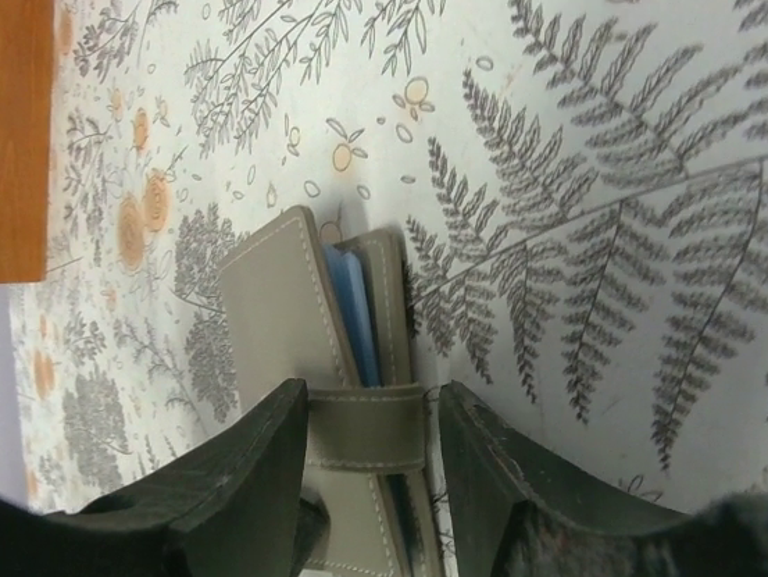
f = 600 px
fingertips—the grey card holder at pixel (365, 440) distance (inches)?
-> 0.5 in
